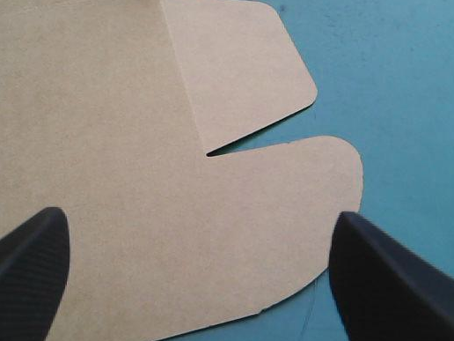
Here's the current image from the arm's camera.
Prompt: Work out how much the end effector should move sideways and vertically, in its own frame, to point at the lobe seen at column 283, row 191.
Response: right 5.5 cm / down 6.6 cm

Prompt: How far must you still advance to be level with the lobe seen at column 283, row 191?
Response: around 14.5 cm

